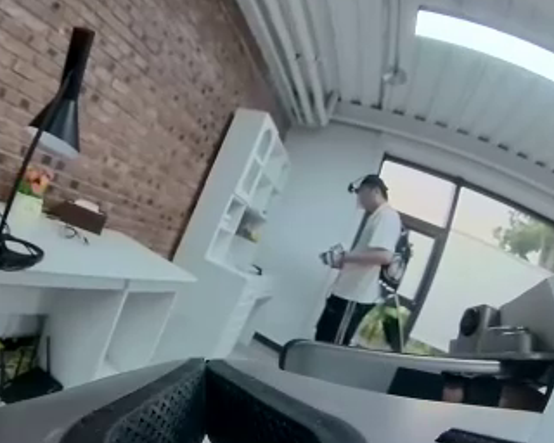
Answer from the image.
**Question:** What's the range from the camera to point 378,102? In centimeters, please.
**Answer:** 278.3

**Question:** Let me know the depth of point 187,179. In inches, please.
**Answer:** 67.7

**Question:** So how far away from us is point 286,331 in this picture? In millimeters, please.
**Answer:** 2603

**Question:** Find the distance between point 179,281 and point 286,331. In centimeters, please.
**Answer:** 193.4

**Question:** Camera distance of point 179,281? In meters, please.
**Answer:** 0.955

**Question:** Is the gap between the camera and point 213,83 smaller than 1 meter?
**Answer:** no

